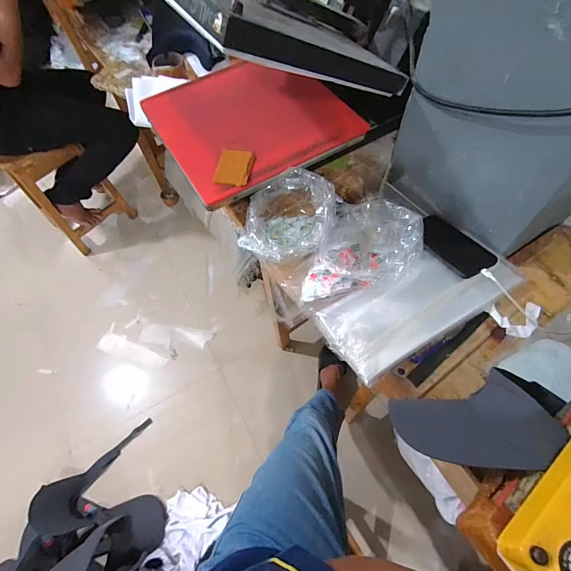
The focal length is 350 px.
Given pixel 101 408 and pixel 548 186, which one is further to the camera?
pixel 101 408

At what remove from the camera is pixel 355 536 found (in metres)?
1.084

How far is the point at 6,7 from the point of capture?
107.0 centimetres

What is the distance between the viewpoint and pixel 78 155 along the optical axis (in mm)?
1412

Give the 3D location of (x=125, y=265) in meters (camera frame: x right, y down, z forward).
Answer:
(-0.767, -0.097, 1.662)

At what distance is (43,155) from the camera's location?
51.78 inches

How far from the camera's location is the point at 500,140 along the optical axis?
1.803 ft

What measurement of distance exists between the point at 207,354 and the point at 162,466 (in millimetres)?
422

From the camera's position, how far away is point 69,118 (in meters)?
1.317

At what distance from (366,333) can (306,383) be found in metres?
0.768

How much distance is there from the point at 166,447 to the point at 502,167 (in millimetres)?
1317

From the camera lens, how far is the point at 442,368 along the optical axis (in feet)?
1.903

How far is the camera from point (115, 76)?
1014 mm

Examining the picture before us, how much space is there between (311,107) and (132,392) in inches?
46.89

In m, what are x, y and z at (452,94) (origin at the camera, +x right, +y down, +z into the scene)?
(0.276, -0.317, 0.572)

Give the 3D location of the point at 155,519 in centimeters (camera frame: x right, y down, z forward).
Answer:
(-42.5, 76.1, 112.6)

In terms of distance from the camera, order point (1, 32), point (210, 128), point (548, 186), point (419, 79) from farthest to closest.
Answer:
1. point (1, 32)
2. point (210, 128)
3. point (419, 79)
4. point (548, 186)

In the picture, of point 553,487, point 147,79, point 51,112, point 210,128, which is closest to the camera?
point 553,487

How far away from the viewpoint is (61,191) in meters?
1.499

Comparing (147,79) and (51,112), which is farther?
(51,112)

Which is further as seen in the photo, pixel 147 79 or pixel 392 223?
pixel 147 79

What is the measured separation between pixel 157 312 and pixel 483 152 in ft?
4.348

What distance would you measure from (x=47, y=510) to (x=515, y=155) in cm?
160.2
